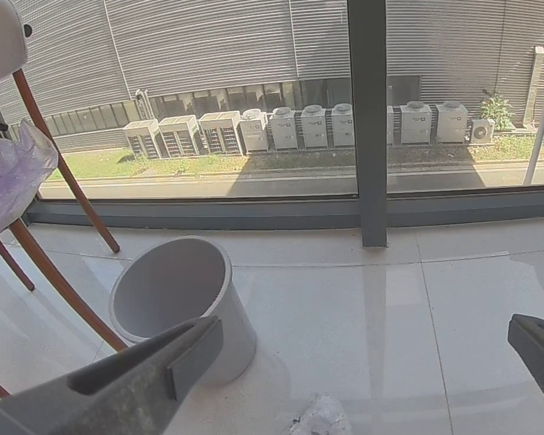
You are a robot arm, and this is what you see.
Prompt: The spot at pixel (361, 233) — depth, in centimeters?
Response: around 82.9 centimeters

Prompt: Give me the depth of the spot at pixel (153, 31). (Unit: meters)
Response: around 0.728 meters

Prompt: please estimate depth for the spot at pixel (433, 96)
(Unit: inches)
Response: around 25.2 inches

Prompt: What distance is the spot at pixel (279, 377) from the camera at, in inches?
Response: around 23.5 inches

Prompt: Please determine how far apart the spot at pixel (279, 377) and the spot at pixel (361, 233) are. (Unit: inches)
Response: around 16.9 inches

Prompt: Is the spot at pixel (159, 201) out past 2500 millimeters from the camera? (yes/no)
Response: no

